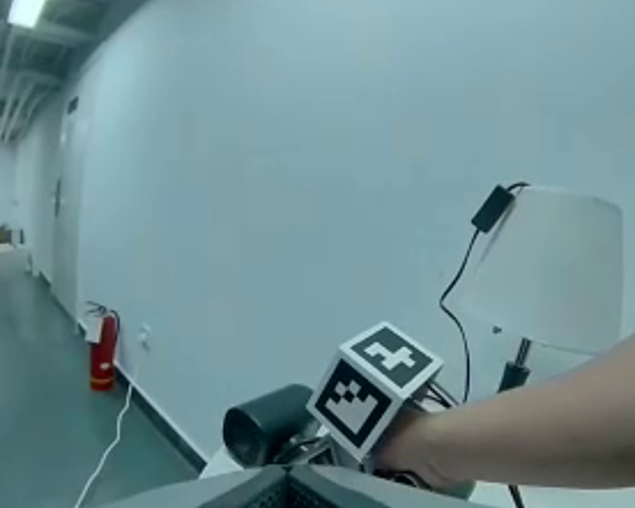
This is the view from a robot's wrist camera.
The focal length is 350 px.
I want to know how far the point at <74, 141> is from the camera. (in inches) 88.2in
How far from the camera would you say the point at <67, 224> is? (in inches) 89.6in
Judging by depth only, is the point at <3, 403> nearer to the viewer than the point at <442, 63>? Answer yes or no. no
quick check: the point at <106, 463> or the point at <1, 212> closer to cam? the point at <106, 463>
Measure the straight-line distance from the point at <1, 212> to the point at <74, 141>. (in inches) 113.6in
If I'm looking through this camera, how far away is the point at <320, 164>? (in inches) 33.1in
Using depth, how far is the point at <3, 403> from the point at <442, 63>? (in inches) 83.4in
